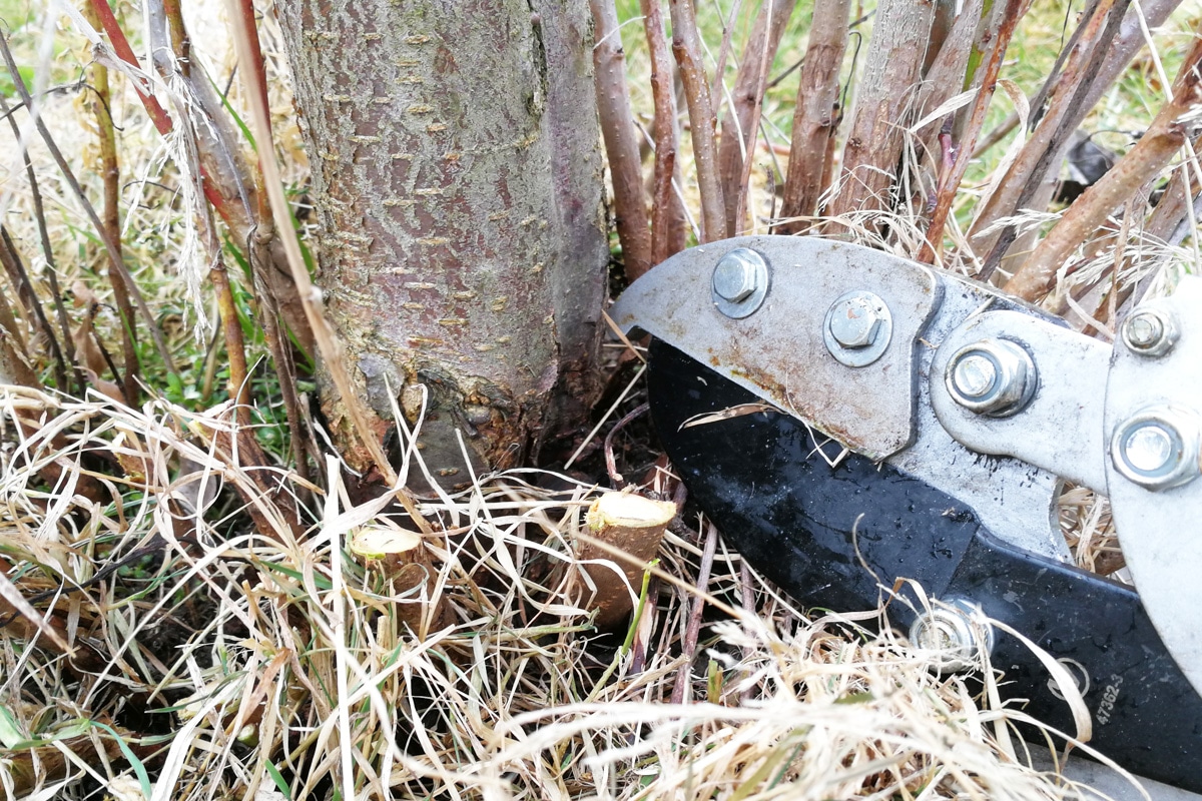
point-to-point distance the large silver bolt at (992,377)–the freshly cut stump at (629,538): 0.073 m.
distance from camera to the large silver bolt at (992,377): 0.218 m.
Euclidean the point at (873,590)–the point at (730,344): 0.060 m.
